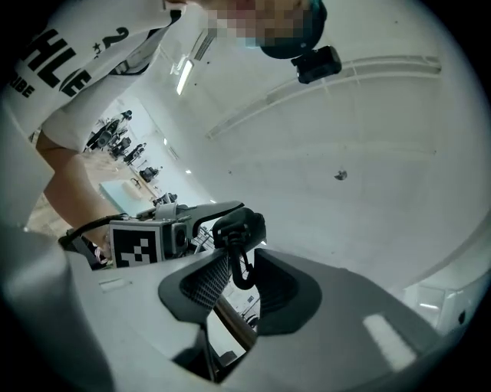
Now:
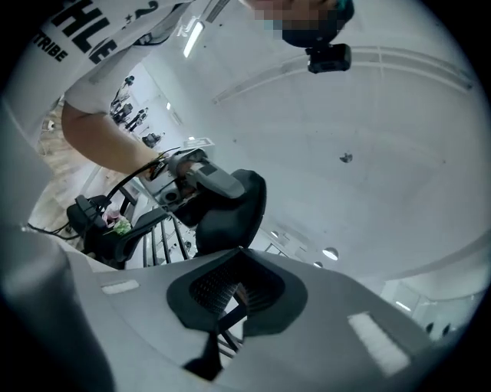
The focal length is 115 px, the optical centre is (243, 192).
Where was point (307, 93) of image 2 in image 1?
[293, 120]
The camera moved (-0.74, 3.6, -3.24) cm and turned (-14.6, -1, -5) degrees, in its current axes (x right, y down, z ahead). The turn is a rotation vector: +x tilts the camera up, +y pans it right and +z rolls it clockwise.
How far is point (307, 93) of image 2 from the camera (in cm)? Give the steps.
Same point in image 1: (293, 120)
Lens distortion: too large to triangulate
Depth ≈ 155.8 cm
